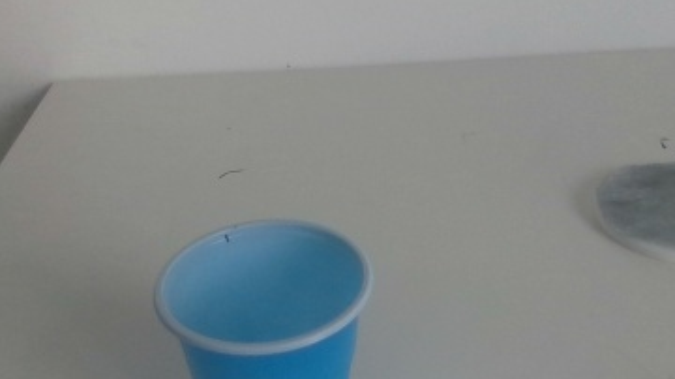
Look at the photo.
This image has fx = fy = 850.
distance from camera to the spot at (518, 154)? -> around 514 millimeters
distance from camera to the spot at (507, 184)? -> around 484 millimeters
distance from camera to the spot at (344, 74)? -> around 638 millimeters
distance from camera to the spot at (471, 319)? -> around 383 millimeters
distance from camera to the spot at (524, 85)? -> around 604 millimeters
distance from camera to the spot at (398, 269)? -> around 420 millimeters
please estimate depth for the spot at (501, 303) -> around 393 millimeters
